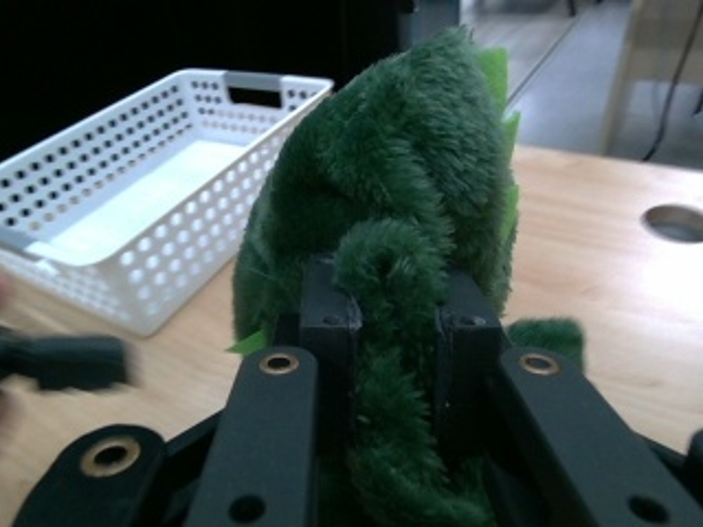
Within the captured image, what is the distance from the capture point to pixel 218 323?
34.6 cm

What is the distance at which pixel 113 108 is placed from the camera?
18.81 inches

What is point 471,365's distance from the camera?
77mm

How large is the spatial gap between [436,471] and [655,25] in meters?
1.550

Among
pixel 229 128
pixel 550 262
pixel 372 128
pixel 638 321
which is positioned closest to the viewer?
pixel 372 128

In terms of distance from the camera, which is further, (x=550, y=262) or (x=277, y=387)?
(x=550, y=262)

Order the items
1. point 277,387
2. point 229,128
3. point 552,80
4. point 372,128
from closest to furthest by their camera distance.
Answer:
1. point 277,387
2. point 372,128
3. point 229,128
4. point 552,80

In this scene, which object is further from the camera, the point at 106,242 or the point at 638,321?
the point at 106,242

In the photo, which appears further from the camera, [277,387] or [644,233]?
[644,233]

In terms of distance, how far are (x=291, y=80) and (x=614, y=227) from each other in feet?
1.076

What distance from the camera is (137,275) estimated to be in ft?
1.035

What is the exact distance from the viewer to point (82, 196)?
1.536 feet

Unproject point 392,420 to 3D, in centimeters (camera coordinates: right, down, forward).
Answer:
(0.7, 2.7, 8.1)

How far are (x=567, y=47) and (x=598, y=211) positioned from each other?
8.339 feet

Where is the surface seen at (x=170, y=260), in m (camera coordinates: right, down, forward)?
(-0.129, -0.002, 0.337)

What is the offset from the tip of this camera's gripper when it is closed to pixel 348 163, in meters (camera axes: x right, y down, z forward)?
(-0.007, -0.026, -0.019)

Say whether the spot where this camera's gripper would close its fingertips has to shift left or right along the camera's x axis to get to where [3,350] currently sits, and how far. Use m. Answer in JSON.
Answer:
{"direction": "left", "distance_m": 0.135}

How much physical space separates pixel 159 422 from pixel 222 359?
5.6cm

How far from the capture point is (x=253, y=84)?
1.674ft

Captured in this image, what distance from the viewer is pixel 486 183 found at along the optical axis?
92 mm

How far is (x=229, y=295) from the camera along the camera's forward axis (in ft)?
1.204

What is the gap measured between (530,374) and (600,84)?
2430 millimetres

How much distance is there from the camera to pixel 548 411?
0.202 feet

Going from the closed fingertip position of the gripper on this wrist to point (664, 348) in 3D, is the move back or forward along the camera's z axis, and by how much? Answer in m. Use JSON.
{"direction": "forward", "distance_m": 0.176}

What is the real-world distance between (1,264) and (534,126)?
186.8 cm

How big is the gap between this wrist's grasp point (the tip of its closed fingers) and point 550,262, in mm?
281

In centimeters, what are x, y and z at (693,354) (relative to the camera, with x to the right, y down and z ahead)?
(20.1, 5.4, 28.3)
